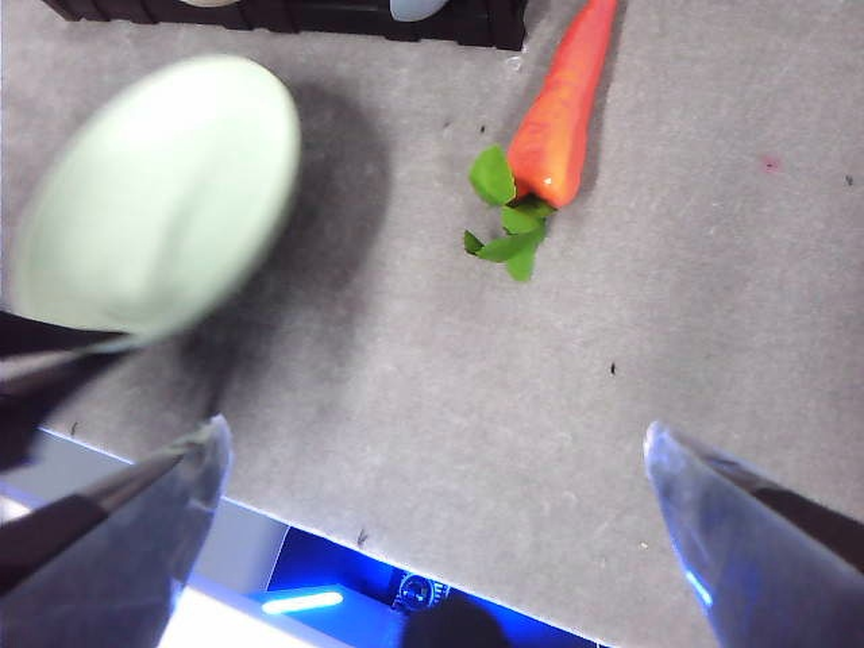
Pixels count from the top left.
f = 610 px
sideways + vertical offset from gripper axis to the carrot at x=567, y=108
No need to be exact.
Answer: right by 7cm and up by 6cm
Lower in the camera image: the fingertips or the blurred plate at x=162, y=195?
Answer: the fingertips
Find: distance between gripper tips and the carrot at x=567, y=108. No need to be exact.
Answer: around 24cm
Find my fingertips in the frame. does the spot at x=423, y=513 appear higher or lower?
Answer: lower
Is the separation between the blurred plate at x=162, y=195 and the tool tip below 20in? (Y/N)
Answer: Y
